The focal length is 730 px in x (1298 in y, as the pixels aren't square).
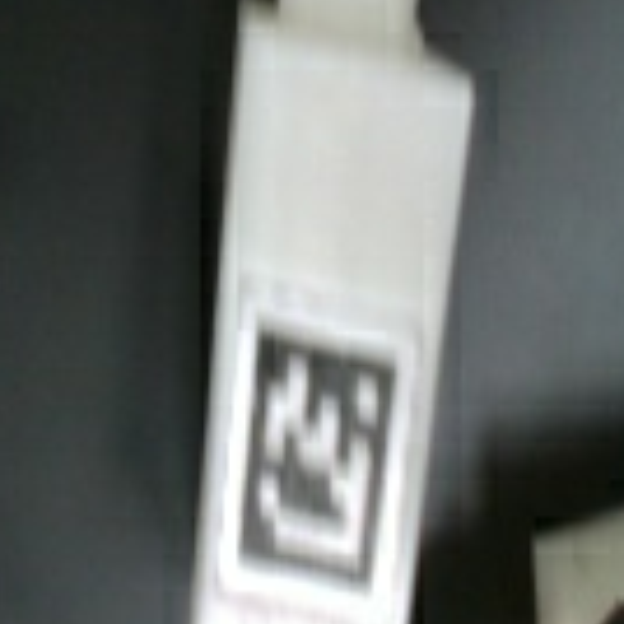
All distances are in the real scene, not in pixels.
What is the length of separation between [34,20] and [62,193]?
17 millimetres

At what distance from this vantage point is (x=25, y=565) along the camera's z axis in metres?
0.135

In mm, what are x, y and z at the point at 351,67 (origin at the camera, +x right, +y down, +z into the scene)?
(5, -19, 100)

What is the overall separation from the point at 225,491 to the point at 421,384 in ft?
0.097

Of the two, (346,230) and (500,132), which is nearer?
(346,230)

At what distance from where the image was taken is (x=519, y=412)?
142 mm

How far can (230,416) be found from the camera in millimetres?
105

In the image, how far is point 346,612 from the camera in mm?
111

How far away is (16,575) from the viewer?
0.135 meters

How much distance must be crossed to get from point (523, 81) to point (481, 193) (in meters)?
0.013

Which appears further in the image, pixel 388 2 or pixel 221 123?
pixel 221 123

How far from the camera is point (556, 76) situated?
133 mm

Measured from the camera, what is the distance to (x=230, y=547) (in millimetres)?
108

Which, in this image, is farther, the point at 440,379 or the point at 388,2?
the point at 440,379

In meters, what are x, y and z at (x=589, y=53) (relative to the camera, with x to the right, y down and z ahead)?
(0.048, -0.025, 0.133)

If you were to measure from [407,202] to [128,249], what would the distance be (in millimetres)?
53

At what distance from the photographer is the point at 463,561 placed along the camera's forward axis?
0.145 metres

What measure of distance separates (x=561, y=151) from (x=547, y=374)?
23 mm

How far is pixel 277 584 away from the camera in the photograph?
0.358 feet

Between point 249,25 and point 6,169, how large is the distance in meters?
0.051

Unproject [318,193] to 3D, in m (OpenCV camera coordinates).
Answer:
(0.001, -0.009, 0.102)
